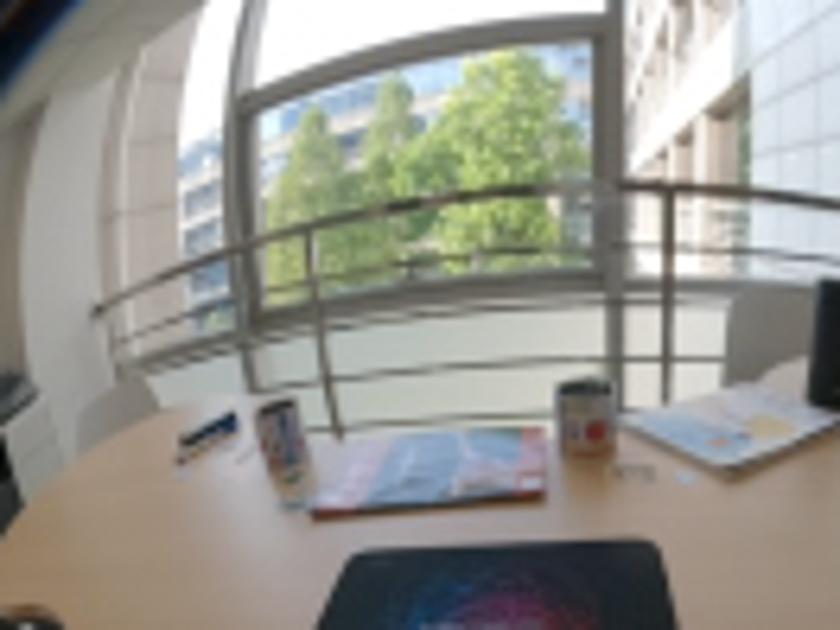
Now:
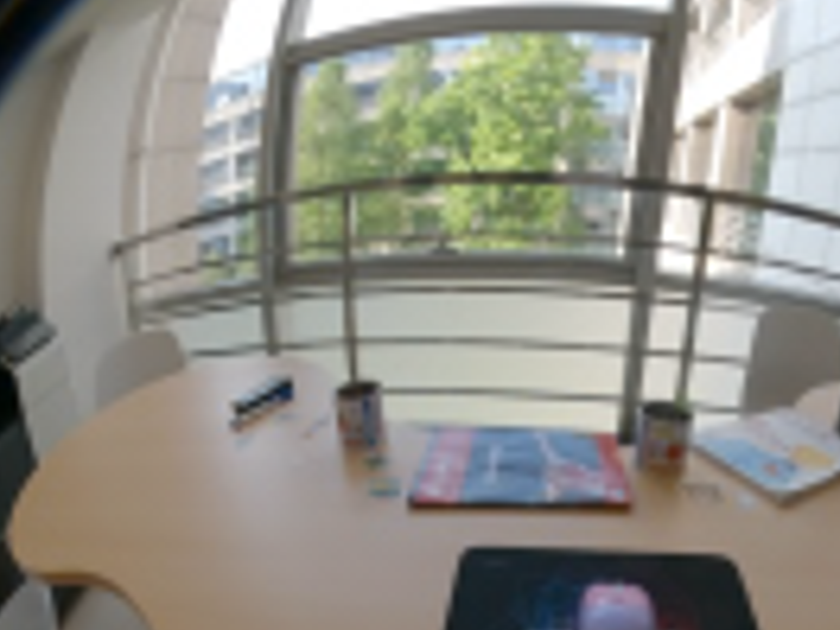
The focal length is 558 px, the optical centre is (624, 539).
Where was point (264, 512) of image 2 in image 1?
[183, 536]
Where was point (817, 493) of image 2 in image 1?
[774, 462]
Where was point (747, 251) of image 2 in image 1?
[712, 243]
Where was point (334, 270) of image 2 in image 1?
[304, 310]
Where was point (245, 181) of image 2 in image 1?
[212, 231]
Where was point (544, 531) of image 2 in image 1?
[441, 529]
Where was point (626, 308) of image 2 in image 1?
[599, 316]
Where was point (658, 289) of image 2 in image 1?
[629, 292]
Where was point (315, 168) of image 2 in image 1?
[276, 211]
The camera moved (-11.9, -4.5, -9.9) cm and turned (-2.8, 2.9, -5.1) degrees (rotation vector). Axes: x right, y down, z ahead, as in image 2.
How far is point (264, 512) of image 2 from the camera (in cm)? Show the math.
In image 1: (183, 536)
Lens distortion: too large to triangulate
Estimated depth: about 60.4 cm
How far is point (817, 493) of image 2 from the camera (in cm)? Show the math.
In image 1: (774, 462)
Lens distortion: too large to triangulate
Estimated depth: about 77.5 cm
